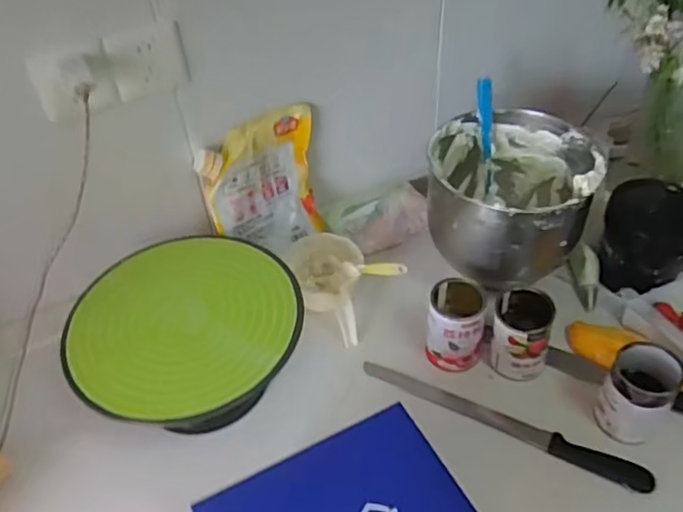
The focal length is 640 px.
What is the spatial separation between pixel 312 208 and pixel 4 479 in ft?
1.800

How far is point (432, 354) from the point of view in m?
0.862

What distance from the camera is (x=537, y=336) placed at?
0.778 metres

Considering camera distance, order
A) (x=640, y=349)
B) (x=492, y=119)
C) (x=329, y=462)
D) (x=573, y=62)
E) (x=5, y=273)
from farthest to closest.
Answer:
(x=573, y=62)
(x=492, y=119)
(x=5, y=273)
(x=640, y=349)
(x=329, y=462)

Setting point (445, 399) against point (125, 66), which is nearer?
point (125, 66)

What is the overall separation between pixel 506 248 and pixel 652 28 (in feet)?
1.071

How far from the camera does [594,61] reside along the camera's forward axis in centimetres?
115.2

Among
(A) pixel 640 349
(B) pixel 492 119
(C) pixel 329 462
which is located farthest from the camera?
(B) pixel 492 119

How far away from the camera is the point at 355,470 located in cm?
58.9

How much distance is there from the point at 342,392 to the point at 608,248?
0.435 meters

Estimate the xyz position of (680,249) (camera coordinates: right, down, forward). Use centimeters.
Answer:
(47.0, -0.8, 88.2)

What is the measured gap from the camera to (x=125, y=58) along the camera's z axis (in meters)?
0.748

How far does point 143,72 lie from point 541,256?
56.7 cm

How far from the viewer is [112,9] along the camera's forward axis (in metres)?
0.718

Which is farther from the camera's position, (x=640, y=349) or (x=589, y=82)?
(x=589, y=82)

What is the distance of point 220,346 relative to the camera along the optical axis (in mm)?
746

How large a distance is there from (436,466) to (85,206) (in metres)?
0.531

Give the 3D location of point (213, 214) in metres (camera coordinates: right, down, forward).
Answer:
(-0.182, -0.059, 0.902)

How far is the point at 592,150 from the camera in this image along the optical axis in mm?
857

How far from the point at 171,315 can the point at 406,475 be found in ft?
1.141

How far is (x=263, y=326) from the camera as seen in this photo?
76.6 centimetres

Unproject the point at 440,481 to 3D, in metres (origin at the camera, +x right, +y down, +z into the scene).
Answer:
(0.090, 0.206, 0.581)
